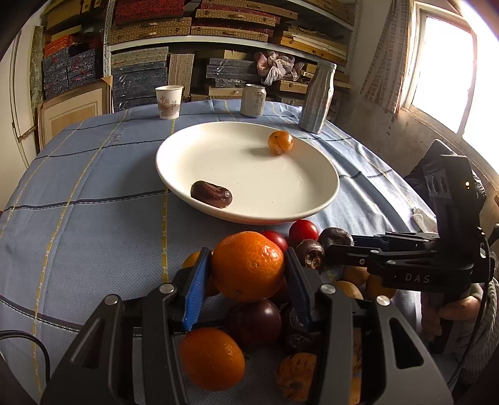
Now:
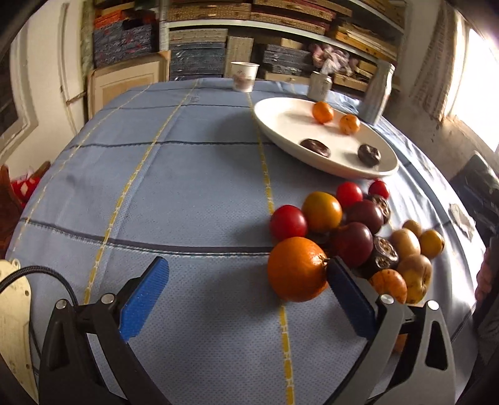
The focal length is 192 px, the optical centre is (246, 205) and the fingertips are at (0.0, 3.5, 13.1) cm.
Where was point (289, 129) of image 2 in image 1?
[196, 169]
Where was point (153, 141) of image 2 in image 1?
[68, 201]
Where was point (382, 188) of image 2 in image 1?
[307, 230]
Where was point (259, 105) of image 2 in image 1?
[165, 143]
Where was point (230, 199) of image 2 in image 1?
[124, 273]
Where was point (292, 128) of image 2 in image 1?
[200, 167]
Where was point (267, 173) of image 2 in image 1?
[166, 232]
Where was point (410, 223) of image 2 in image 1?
[352, 269]
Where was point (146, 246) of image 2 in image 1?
[62, 323]
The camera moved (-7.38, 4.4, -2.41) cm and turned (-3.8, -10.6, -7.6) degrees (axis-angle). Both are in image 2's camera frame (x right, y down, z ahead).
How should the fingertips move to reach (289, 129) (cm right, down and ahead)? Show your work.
Match in image 1: (196, 169)
Lens distortion: too large to triangulate
Depth by eye ≈ 29.8 cm
Right of the camera ≈ 7.2 cm
Down from the camera ≈ -12.7 cm
Offset = (right, down, depth) − fingertips = (7.2, -12.7, 29.8) − (0.0, 3.5, 13.1) = (7.2, -16.2, 16.7) cm
Between the fingers? no
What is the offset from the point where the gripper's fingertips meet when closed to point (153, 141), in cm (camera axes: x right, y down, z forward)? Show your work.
Match in image 1: (68, 201)
Lens distortion: large, but it has little effect on this depth
Corrected for the turn = (68, 201) rotated by (3.8, 10.6, 7.6) degrees = (126, 171)
Shift in y = 171 − 141 = 30 px
Pixels from centre = 171 − 205 = -34 px
Depth = (focal length × move down − pixels from centre × move ahead) / shift = (192 × 4.4 − (-34) × (-2.41)) / 30 = (844.8 − 81.94) / 30 = 762.86 / 30 = 25.4 cm
Right of the camera ≈ -14.1 cm
Down from the camera ≈ -9.7 cm
Offset = (right, down, depth) − fingertips = (-14.1, -9.7, 25.4) − (0.0, 3.5, 13.1) = (-14.1, -13.2, 12.3) cm
Between the fingers? no
